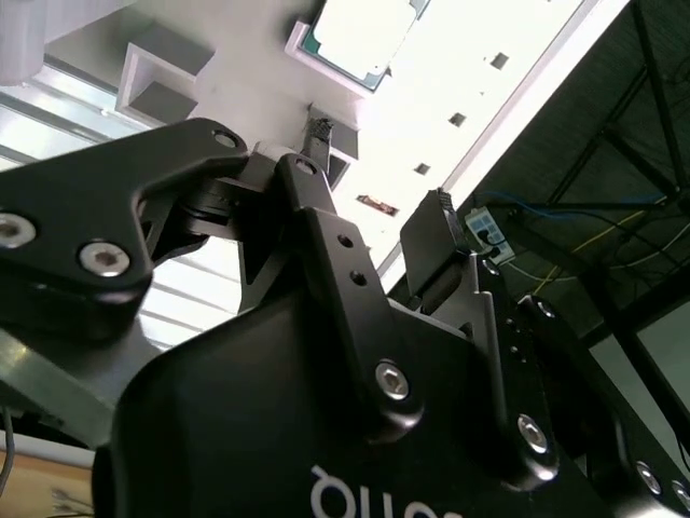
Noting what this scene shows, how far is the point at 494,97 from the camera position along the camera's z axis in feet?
0.853

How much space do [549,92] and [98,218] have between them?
267mm

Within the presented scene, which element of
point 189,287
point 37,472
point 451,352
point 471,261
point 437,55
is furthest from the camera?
point 37,472

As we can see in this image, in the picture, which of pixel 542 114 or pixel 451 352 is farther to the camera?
pixel 542 114

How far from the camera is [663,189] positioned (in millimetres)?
921

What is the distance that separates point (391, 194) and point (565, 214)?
45.39 inches

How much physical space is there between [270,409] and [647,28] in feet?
4.151

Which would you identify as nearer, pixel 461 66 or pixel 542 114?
pixel 461 66

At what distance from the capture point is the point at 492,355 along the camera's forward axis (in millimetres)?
89

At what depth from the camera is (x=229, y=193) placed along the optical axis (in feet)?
0.340

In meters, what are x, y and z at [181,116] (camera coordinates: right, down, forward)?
(-0.092, -0.080, 0.242)

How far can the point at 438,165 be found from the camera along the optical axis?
0.291 metres

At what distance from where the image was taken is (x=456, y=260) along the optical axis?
13.4 centimetres

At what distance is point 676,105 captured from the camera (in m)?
1.073

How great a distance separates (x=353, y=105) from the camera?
258mm

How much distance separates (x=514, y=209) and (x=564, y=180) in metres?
0.154

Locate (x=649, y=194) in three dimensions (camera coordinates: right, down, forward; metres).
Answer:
(0.877, -0.179, 1.208)

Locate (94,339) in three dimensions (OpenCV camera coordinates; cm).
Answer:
(-3.8, 1.2, 6.4)

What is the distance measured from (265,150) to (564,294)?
158.9 cm

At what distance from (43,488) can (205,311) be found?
0.860 metres

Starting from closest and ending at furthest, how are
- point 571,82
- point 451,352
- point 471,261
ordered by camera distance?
1. point 451,352
2. point 471,261
3. point 571,82

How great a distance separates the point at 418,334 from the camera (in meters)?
0.092

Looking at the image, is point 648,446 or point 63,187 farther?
point 648,446
